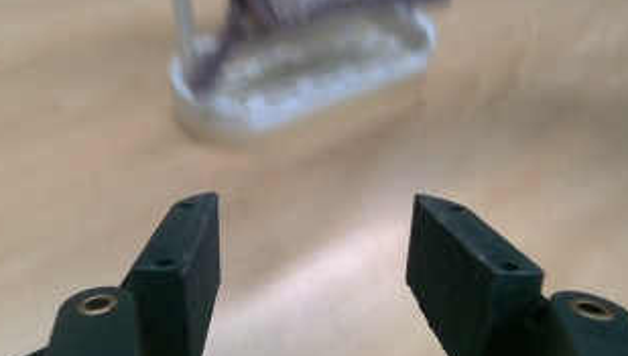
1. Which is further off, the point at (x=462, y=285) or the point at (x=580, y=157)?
point at (x=580, y=157)
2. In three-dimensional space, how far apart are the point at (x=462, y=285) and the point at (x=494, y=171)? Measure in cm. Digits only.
16.3
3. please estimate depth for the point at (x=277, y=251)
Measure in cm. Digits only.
17.8
